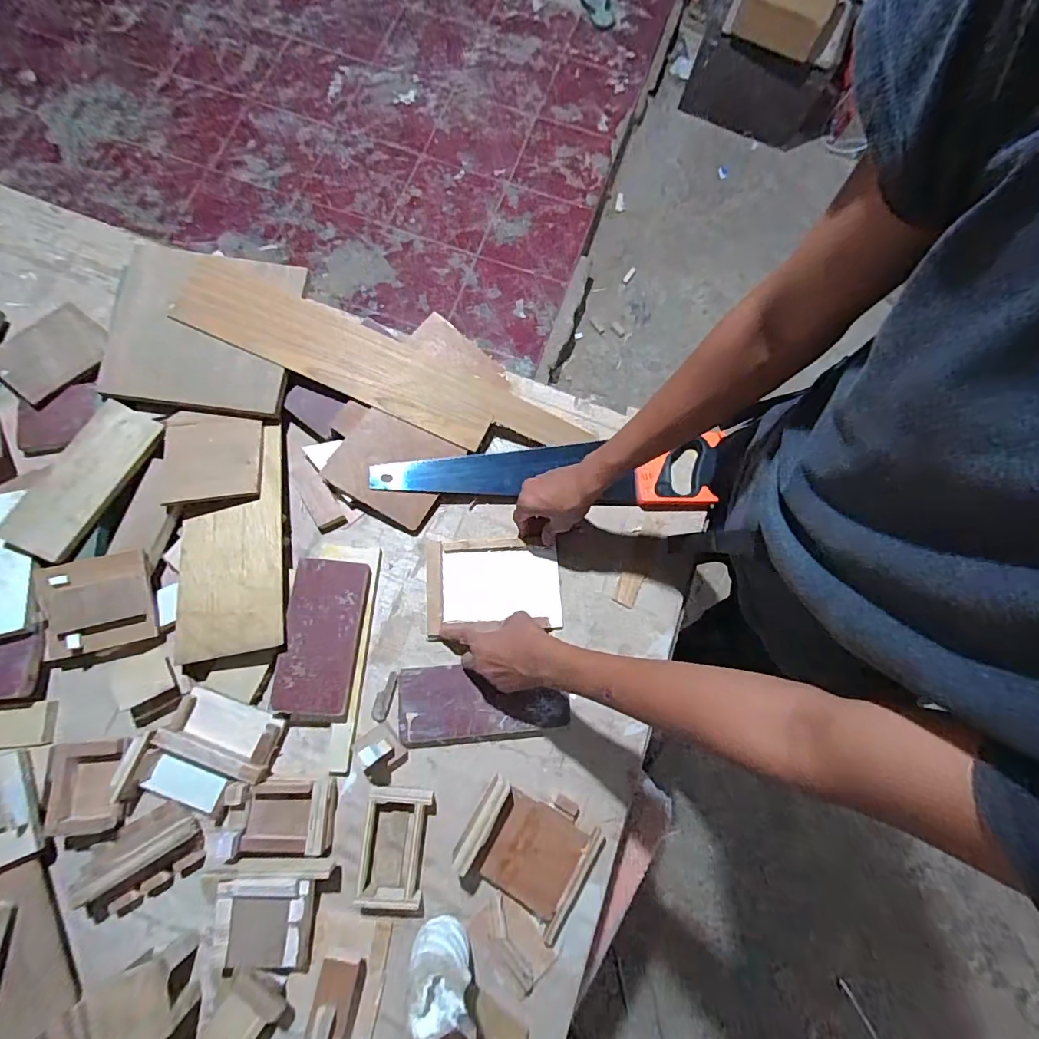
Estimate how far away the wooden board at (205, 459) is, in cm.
66.9
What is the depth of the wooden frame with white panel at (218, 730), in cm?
59.5
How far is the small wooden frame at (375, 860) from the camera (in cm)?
57.9
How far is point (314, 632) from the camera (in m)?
0.61
